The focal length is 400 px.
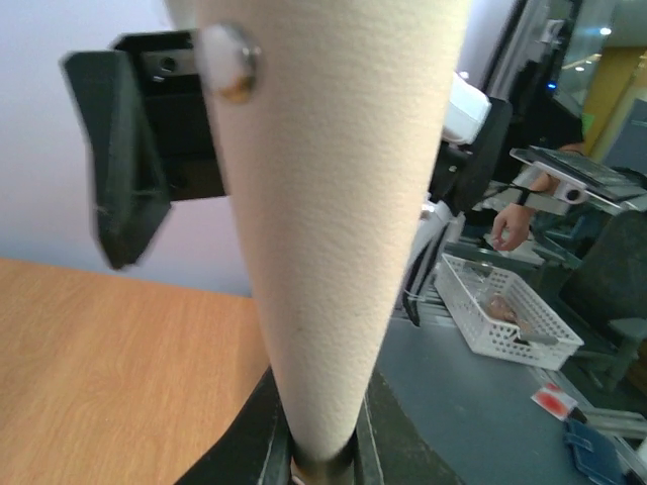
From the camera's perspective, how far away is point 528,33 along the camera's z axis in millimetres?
628

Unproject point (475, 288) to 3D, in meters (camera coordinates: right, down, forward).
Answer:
(0.372, 0.117, 0.944)

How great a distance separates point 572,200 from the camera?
0.741 metres

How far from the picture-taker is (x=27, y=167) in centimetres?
63.5

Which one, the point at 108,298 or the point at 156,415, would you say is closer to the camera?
the point at 156,415

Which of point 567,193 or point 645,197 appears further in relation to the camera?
point 567,193

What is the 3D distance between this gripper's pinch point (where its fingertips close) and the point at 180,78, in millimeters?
137

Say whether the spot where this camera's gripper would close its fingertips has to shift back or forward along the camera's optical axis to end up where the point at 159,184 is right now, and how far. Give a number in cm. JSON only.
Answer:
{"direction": "forward", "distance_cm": 6.6}

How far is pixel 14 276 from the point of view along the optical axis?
622 millimetres

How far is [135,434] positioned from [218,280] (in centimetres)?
35.3

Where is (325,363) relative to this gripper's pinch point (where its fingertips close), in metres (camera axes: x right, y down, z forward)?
(0.000, -0.018, -0.044)

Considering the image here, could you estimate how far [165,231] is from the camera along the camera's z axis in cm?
70.8

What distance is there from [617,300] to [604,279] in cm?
14.5

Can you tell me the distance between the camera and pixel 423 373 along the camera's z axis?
672mm

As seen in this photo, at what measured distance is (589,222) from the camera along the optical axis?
3.505m

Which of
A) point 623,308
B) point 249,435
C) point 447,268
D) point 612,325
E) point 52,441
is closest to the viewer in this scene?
point 249,435

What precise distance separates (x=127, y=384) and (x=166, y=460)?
0.120 meters

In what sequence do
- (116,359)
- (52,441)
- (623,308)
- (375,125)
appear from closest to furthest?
1. (375,125)
2. (52,441)
3. (116,359)
4. (623,308)

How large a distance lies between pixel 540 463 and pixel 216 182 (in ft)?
2.050

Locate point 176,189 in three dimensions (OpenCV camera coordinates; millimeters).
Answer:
(-67, -23, 184)

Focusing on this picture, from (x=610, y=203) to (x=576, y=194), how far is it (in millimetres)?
184

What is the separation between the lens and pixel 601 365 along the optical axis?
1.545 m

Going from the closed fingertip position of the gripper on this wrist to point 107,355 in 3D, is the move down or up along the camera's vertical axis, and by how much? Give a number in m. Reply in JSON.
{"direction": "down", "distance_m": 0.123}

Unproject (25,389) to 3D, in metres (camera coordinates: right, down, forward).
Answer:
(-0.343, 0.174, 0.456)

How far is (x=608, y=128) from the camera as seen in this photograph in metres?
2.963

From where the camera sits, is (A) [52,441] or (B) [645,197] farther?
(B) [645,197]

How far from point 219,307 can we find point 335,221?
0.689m
